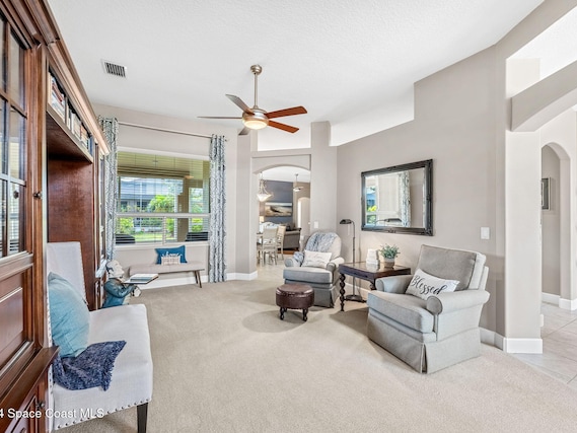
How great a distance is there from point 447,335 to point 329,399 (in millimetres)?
1220

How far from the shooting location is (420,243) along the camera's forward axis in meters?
3.80

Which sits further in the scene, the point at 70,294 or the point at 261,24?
the point at 261,24

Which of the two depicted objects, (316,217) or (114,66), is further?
(316,217)

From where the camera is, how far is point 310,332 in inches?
129

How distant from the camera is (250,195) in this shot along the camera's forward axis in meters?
5.90

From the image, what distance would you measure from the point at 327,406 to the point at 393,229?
274 centimetres

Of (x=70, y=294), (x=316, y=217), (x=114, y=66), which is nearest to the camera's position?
(x=70, y=294)

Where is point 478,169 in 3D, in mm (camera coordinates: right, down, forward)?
(2098, -516, 3138)

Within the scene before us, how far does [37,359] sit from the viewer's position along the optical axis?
4.08ft

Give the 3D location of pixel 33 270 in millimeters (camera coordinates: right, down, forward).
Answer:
(-1153, 244, 1303)

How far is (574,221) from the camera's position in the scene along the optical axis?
413cm

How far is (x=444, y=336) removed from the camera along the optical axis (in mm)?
2488

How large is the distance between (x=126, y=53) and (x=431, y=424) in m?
4.47

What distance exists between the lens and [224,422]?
6.13 ft

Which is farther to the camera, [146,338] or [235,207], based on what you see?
[235,207]

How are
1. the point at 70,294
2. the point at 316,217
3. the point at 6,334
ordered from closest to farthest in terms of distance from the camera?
1. the point at 6,334
2. the point at 70,294
3. the point at 316,217

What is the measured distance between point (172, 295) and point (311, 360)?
9.95 ft

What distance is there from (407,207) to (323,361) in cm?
241

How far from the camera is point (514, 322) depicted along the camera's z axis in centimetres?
285

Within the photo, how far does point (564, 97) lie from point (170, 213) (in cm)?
560

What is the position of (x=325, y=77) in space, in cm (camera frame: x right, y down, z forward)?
(48, -184, 378)

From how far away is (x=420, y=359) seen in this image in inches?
94.9
